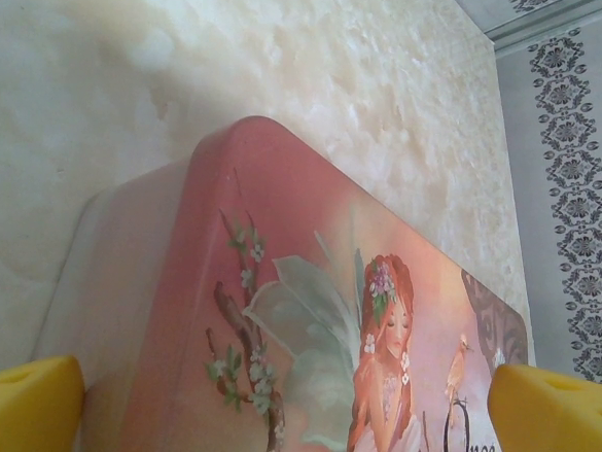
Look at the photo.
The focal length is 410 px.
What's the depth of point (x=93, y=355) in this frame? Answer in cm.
Roughly 9.4 centimetres from the viewpoint.

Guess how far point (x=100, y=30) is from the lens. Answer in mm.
It's about 156 millimetres away.

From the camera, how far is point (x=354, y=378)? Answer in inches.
The depth is 4.3 inches.

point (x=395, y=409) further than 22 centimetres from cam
No.

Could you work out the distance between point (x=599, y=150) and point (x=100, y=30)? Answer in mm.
Looks like 701 millimetres.

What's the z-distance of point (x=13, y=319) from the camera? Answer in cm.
Close to 12.1 centimetres.

